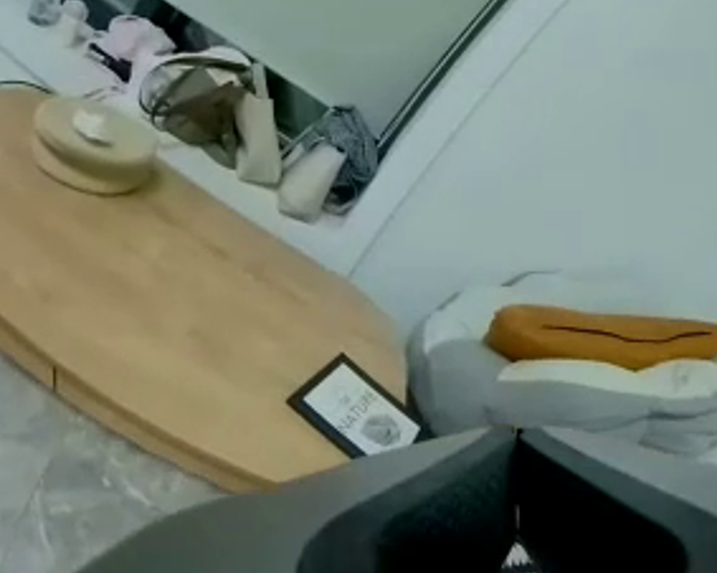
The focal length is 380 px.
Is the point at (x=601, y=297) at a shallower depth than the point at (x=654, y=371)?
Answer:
No.
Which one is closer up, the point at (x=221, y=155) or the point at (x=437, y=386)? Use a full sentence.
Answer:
Comparing the point at (x=221, y=155) with the point at (x=437, y=386), the nearer to the camera is the point at (x=437, y=386).
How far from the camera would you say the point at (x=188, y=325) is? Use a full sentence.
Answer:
The point at (x=188, y=325) is at a depth of 58.4 cm.
